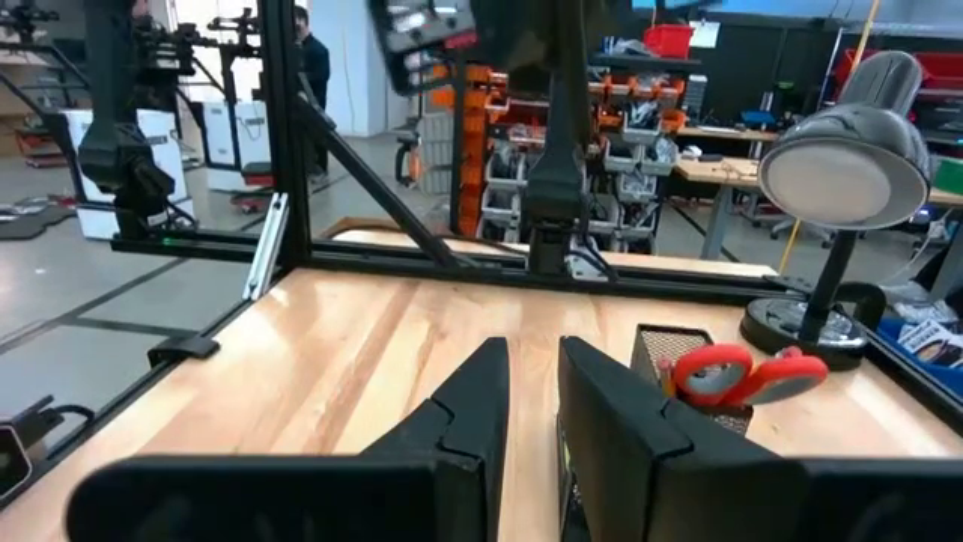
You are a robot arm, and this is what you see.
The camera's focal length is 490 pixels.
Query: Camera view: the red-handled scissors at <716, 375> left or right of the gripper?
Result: Right
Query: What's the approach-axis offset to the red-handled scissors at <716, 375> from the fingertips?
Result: 13.1 centimeters
